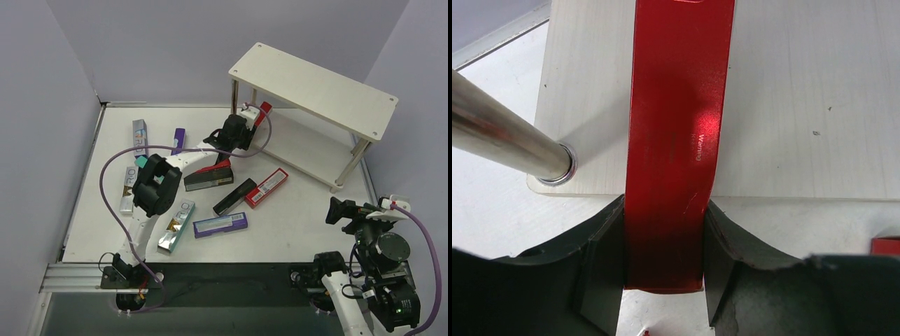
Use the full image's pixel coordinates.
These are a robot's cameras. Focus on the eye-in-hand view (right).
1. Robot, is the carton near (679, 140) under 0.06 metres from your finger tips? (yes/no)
Yes
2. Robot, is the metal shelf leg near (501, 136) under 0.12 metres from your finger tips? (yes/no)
Yes
